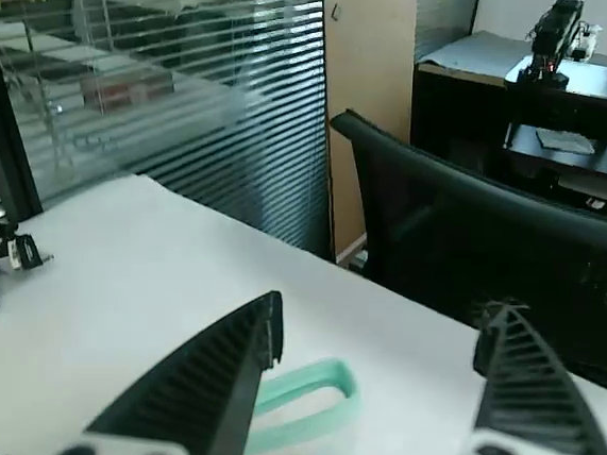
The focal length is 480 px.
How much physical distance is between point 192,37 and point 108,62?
0.564 feet

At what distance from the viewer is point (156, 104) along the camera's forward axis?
33.25 inches

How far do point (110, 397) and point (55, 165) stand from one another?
1.361 ft

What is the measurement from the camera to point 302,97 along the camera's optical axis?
1153 mm

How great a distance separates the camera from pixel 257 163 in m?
1.115

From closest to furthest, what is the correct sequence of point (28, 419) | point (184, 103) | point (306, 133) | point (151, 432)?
point (151, 432) → point (28, 419) → point (184, 103) → point (306, 133)

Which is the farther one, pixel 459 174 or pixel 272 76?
pixel 272 76

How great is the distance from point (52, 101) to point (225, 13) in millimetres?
359

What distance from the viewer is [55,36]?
0.661 m

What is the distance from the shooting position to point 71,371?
0.481 m

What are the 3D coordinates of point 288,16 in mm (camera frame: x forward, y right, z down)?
(1017, -31, -446)

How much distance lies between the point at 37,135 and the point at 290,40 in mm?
569

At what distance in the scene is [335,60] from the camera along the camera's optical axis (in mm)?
1038

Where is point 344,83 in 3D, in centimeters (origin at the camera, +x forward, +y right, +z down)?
(110.3, 9.5, -33.1)

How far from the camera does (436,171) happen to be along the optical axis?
485 millimetres

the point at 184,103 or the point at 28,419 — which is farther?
the point at 184,103

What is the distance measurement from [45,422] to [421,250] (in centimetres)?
46.4

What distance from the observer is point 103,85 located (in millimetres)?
749

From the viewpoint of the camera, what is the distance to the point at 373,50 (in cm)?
114.1

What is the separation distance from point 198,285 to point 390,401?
0.872ft

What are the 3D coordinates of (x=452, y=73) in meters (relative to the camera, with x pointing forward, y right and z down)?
(1.428, 0.444, -0.458)

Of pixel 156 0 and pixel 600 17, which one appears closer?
pixel 156 0

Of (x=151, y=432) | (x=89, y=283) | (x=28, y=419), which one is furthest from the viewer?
(x=89, y=283)
